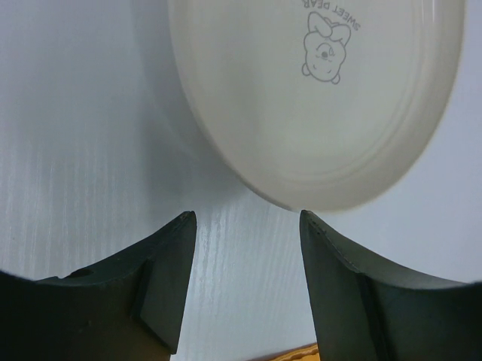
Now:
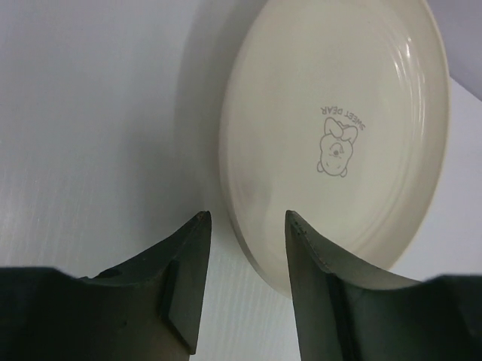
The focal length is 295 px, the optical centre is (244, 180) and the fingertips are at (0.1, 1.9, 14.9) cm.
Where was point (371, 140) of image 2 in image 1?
[368, 41]
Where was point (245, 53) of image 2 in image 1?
out of view
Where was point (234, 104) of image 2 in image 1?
out of view
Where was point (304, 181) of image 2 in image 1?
[288, 84]
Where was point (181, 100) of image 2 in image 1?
out of view
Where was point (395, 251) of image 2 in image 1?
[405, 164]
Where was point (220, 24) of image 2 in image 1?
out of view
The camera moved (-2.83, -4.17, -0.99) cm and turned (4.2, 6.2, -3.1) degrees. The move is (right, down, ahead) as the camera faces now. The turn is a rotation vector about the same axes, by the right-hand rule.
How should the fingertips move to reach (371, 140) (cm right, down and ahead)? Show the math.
Match in image 1: (368, 41)
Lens distortion: small
Without the rotation = (368, 41) rotated by (-4.2, -6.2, 3.1) degrees = (335, 77)
Shift in y = 77 - 140 = -63 px
Pixels from centre = 77 - 180 = -103 px
Depth = (focal length * move down - pixels from centre * move ahead) / shift = (295 * (-4.17) - (-103) * (-0.99)) / (-63) = (-1230.15 - 101.97) / (-63) = -1332.12 / (-63) = 21.1 cm
Right of the camera = (x - centre x) * depth / focal length = (371 - 244) * 21.1 / 295 = 9.1 cm
Down from the camera = (y - centre y) * depth / focal length = (140 - 180) * 21.1 / 295 = -2.9 cm
From the fingertips = (right, down, depth) - fingertips = (9.1, -2.9, 21.1) - (0.1, 1.9, 14.9) = (9.0, -4.8, 6.2) cm
Between the fingers? no
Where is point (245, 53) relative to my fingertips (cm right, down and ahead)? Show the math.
Match in image 1: out of view, so can't triangulate
Estimated depth ~ 14.0 cm
Right of the camera = (x - centre x) * depth / focal length = (245 - 244) * 14.0 / 295 = 0.0 cm
Down from the camera = (y - centre y) * depth / focal length = (53 - 180) * 14.0 / 295 = -6.0 cm
From the fingertips = (right, down, depth) - fingertips = (0.0, -6.0, 14.0) - (0.1, 1.9, 14.9) = (-0.1, -7.9, -0.9) cm
Between the fingers? no
